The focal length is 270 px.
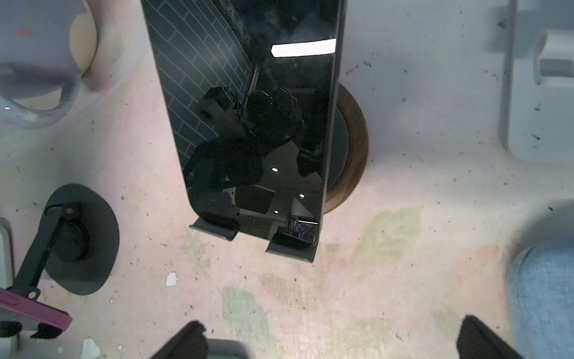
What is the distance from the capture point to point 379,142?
17.1 cm

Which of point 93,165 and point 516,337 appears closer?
point 516,337

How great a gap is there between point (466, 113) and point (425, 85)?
0.030 m

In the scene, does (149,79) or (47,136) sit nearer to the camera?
(149,79)

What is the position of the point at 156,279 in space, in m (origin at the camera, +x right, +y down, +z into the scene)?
(-0.100, 0.073, 0.233)

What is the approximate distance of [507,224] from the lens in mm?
145

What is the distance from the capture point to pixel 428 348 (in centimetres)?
16.2

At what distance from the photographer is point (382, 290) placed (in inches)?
6.76

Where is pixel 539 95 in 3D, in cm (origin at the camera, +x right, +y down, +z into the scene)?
(14.2, -4.4, 13.3)

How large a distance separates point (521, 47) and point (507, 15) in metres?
0.023

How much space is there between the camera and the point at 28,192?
0.278 metres

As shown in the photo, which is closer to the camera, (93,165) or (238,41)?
(238,41)

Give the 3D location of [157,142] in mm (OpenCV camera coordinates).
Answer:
(-97, -27, 230)

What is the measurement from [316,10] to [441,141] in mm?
119

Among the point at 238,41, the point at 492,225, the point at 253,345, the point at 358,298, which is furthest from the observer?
the point at 253,345

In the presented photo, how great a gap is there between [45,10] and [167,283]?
0.615 feet

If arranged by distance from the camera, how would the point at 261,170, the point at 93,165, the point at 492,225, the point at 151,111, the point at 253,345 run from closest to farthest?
1. the point at 261,170
2. the point at 492,225
3. the point at 253,345
4. the point at 151,111
5. the point at 93,165

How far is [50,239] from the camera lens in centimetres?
23.7

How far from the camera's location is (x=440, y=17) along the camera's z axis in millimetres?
157

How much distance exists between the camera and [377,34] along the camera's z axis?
0.559 feet

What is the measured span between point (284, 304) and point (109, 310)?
6.00 inches

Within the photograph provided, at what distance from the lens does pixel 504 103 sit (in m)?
0.145

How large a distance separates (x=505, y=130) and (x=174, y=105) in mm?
178
